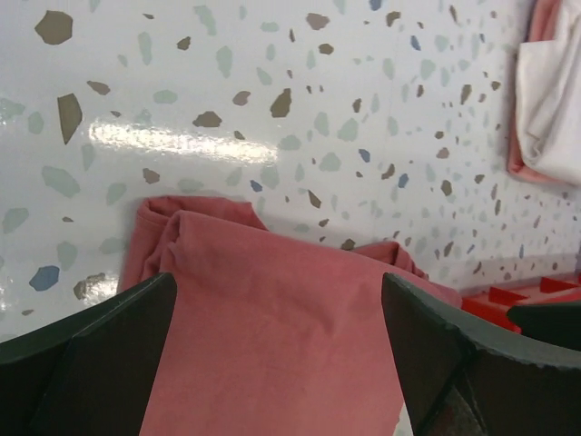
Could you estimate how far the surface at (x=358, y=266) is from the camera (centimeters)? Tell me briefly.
Estimated at 26.1 cm.

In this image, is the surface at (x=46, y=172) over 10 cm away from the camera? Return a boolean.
True

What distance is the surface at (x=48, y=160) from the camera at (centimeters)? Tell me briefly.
About 19.0 cm from the camera.

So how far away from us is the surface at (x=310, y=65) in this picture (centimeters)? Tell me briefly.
Looks like 26.8 cm.

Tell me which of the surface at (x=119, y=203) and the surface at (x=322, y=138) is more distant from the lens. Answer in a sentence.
That would be the surface at (x=322, y=138).

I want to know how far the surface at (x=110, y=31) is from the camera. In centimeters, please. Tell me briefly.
Maybe 19.6 cm.

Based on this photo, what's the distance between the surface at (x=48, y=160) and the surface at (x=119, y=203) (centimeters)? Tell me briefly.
Roughly 4.2 cm.

